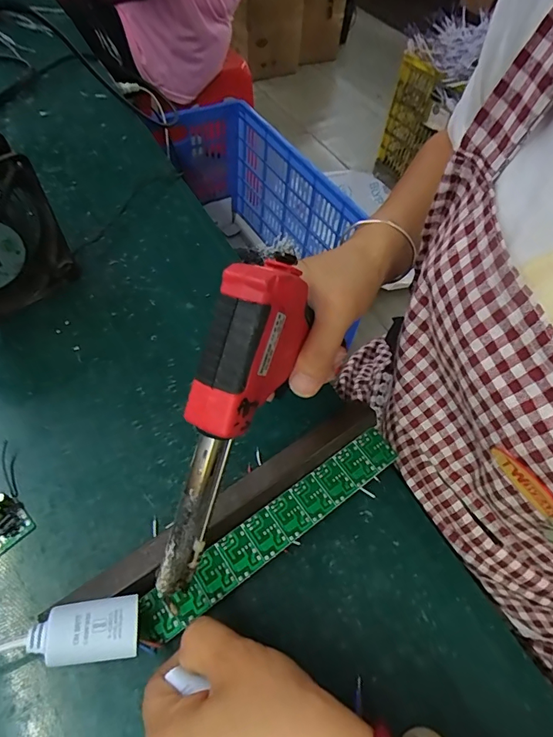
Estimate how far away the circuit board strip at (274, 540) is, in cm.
27.4
